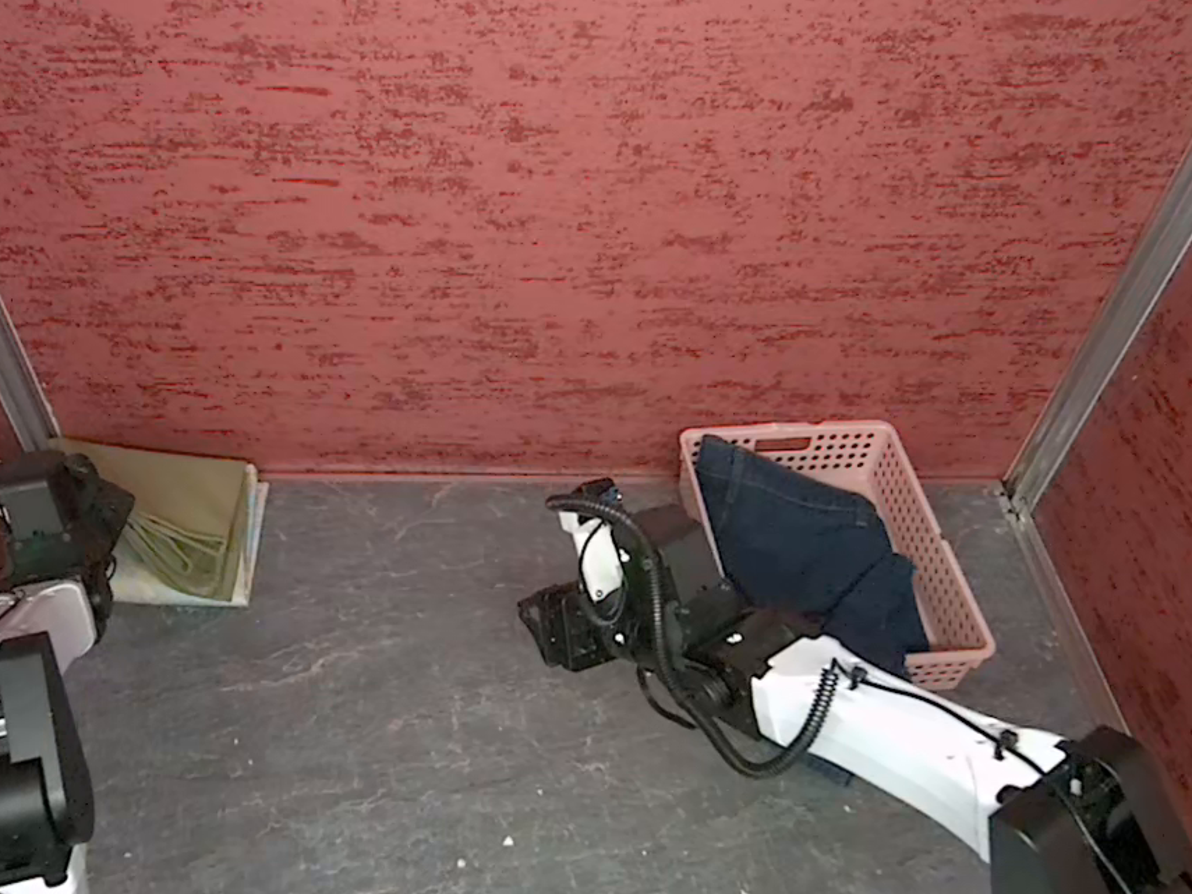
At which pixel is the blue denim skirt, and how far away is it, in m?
(774, 516), 1.174 m
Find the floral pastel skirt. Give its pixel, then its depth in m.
(261, 491), 1.218 m
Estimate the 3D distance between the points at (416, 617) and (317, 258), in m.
0.390
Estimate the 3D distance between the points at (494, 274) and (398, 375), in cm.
17.3
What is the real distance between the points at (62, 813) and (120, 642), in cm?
55.6
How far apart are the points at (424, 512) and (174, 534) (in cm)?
30.2
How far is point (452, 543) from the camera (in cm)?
118.2
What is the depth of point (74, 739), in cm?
59.7
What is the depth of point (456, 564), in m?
1.159
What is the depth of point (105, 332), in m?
1.111
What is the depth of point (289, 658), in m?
1.073
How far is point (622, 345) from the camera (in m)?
1.115
